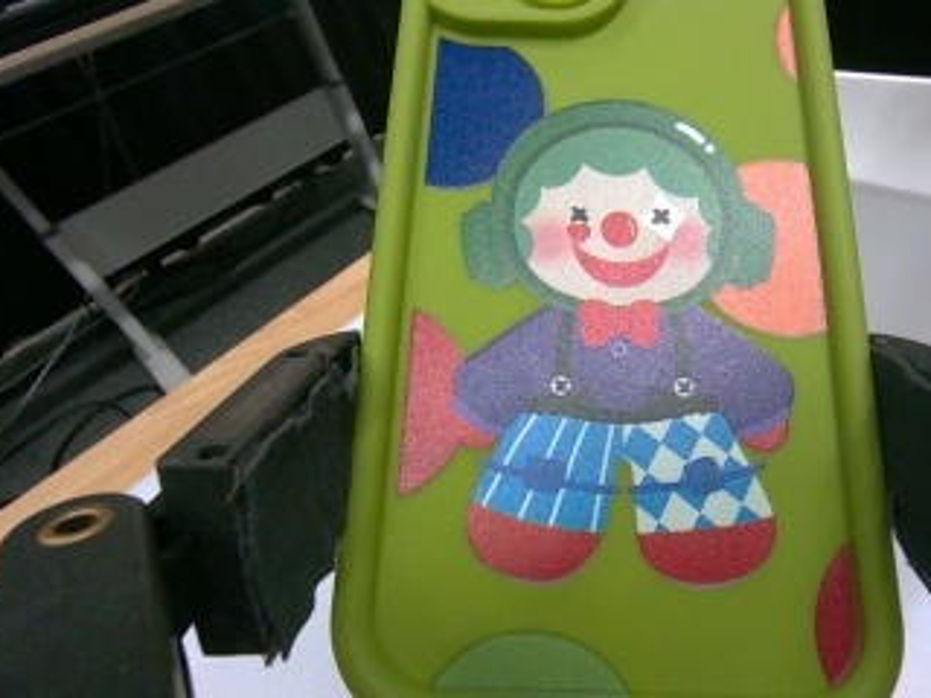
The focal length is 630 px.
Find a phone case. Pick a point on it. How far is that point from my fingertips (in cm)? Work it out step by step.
Where the fingertips would meet: pixel (607, 386), depth ~ 11.2 cm
Phone case: pixel (615, 533), depth ~ 7.8 cm
Ahead = object depth - fingertip depth = 7.8 - 11.2 = -3.4 cm
Right of the fingertips ~ -0.2 cm
Down from the fingertips ~ 1.6 cm
Total distance = sqrt(ahead**2 + right**2 + down**2) = sqrt((-3.4)**2 + (-0.2)**2 + 1.6**2) = 3.8 cm
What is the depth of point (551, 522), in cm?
7.8
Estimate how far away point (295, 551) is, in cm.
6.7
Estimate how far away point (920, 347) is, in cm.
8.2
